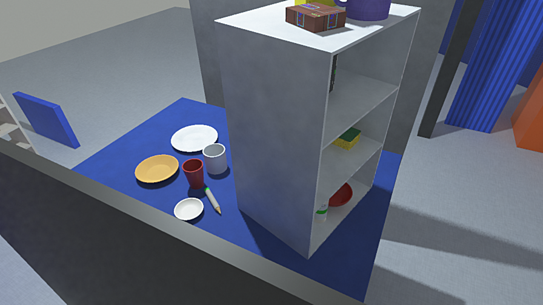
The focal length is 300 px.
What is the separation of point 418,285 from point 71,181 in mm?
1641

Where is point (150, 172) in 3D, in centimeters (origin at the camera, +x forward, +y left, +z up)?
(106.9, 43.5, -7.3)

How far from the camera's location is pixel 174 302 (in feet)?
1.461

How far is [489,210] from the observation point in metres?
1.882

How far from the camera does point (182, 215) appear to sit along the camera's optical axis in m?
0.912

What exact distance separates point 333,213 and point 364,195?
13.7 cm

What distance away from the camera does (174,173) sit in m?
1.070

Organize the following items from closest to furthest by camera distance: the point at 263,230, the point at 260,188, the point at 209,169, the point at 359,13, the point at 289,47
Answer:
the point at 289,47 → the point at 359,13 → the point at 260,188 → the point at 263,230 → the point at 209,169

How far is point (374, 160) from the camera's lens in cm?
92.6

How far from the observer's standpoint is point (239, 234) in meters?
0.861

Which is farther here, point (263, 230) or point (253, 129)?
point (263, 230)

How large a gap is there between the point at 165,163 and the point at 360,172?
2.301 feet

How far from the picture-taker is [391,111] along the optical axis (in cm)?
80.9

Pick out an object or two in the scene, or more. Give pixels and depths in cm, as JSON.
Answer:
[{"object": "cup", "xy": [196, 175], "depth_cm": 95.9}, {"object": "mug", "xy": [215, 162], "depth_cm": 102.9}, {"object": "bowl", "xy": [188, 209], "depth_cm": 93.3}, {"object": "plate", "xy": [194, 138], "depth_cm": 123.2}]

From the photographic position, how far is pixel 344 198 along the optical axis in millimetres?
945

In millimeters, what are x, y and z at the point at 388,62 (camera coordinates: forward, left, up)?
(751, -297, 228)

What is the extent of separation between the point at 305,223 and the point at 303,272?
0.146 metres

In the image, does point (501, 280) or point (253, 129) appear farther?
point (501, 280)
